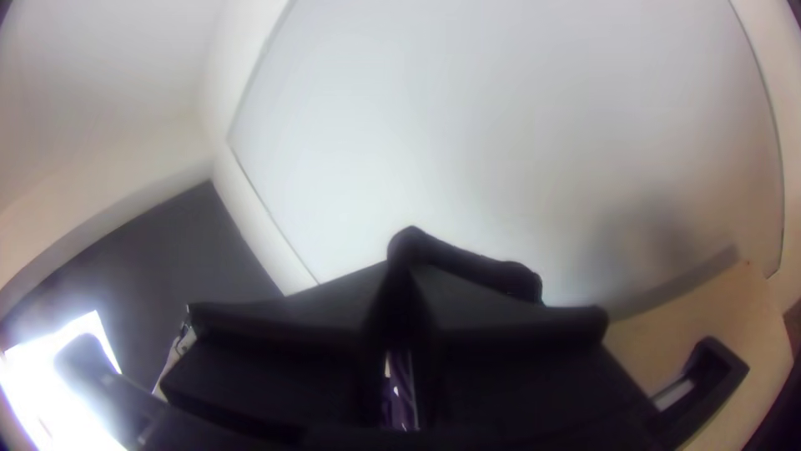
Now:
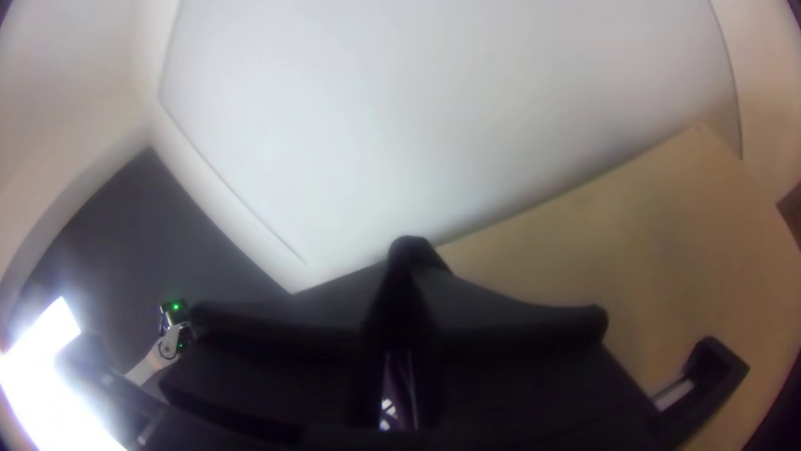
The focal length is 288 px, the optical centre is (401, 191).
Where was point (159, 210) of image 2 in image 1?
[209, 244]
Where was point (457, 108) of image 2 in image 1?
[541, 224]
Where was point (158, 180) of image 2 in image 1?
[212, 215]
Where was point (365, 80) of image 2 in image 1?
[456, 184]
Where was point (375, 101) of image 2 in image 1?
[461, 205]
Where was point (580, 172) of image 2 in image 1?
[638, 286]
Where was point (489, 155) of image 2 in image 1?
[561, 268]
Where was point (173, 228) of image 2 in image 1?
[221, 264]
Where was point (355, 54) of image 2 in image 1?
[448, 157]
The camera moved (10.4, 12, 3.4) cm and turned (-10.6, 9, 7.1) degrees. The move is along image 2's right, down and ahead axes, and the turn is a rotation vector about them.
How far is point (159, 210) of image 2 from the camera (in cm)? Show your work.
Same point in image 1: (209, 244)
Lens distortion: too large to triangulate
Depth: about 136.6 cm
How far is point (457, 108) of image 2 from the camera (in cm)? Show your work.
Same point in image 1: (541, 224)
Lens distortion: too large to triangulate
Depth: about 66.3 cm
